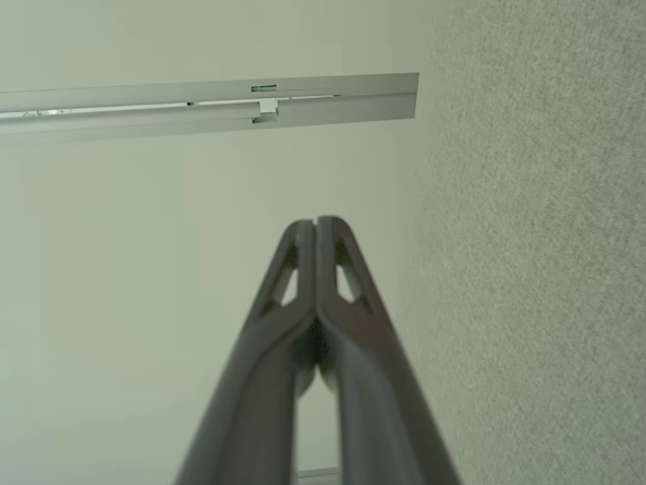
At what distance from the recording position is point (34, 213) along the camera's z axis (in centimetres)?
82.0

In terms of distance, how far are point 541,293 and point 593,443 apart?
59mm

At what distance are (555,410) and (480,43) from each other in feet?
0.583

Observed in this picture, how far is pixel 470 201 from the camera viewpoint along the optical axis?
306 millimetres

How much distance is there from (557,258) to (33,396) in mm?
1142

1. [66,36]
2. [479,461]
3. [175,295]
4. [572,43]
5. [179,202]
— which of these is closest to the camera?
[572,43]

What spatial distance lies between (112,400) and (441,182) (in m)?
0.997

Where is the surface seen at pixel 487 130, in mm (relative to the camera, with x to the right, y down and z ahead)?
(84, -57, 273)

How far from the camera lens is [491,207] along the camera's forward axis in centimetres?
27.6

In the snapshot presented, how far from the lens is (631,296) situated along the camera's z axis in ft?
0.604

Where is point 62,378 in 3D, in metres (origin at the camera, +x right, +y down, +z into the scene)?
(-0.511, 0.269, 1.066)

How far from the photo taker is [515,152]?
24.7 cm

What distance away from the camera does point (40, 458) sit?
123.3cm

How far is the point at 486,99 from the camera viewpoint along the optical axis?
27.3cm

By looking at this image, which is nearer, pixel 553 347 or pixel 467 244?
pixel 553 347

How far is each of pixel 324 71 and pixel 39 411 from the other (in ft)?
3.027

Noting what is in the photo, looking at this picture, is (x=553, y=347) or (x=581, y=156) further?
(x=553, y=347)

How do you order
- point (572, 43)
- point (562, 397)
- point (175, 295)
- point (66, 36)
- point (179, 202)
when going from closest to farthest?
point (572, 43) < point (562, 397) < point (66, 36) < point (179, 202) < point (175, 295)

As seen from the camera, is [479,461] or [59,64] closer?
[479,461]

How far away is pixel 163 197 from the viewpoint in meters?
0.828

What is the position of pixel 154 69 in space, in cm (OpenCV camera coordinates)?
(-22.5, -23.2, 69.6)

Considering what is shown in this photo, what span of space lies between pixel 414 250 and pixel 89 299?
0.705m

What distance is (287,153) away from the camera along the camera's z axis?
2.625 ft
